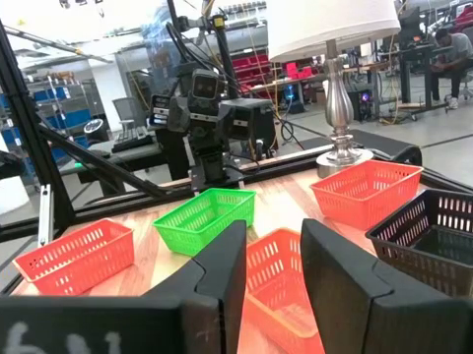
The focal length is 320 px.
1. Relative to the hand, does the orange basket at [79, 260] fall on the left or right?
left
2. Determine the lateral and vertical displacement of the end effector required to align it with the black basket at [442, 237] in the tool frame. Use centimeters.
right 25.1 cm, then down 16.3 cm
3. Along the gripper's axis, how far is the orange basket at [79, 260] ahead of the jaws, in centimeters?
29.3 cm
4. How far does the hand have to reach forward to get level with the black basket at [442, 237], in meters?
0.272 m
